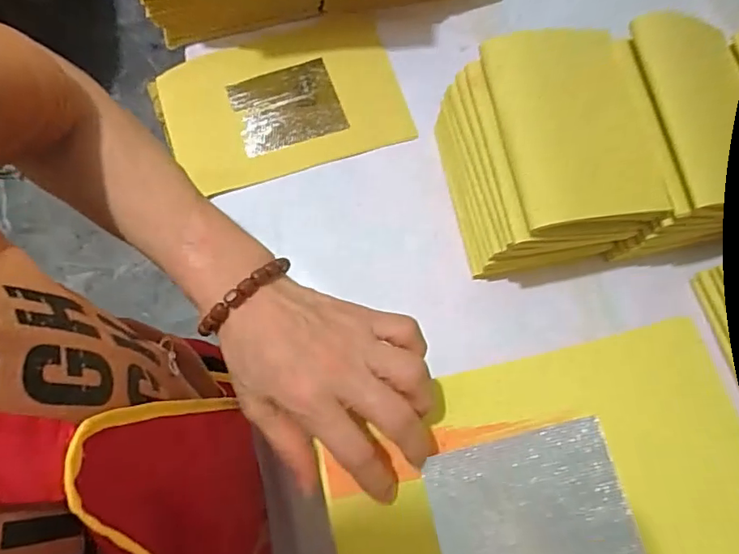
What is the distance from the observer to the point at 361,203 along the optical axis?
0.49 metres

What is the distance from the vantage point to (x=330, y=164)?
1.652 feet

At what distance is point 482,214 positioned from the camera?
43.4 centimetres

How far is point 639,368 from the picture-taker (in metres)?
0.31

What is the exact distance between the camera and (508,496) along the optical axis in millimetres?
288

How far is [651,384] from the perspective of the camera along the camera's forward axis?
30.4cm

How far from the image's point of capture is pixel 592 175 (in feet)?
1.27

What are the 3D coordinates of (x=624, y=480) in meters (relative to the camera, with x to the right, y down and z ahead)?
(0.141, 0.113, 0.289)

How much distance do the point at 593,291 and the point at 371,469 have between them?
295 millimetres

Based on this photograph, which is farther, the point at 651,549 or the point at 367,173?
the point at 367,173

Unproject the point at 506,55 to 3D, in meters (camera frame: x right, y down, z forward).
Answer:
(0.107, -0.174, 0.410)

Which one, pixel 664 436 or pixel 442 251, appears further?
pixel 442 251

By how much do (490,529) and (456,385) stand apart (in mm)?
78

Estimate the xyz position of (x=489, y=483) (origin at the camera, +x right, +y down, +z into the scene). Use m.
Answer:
(0.066, 0.114, 0.290)

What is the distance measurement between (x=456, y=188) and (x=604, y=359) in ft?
0.69

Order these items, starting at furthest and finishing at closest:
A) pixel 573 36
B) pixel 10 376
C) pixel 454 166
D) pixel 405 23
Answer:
pixel 405 23 > pixel 454 166 > pixel 573 36 > pixel 10 376

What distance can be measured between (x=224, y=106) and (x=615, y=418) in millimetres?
445

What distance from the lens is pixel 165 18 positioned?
52.5 cm

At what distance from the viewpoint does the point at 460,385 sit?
307 mm

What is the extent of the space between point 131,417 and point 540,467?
21.5 cm

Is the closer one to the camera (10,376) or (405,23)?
(10,376)

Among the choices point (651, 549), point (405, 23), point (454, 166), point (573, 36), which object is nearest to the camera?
point (651, 549)

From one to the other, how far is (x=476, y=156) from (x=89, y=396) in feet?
1.15
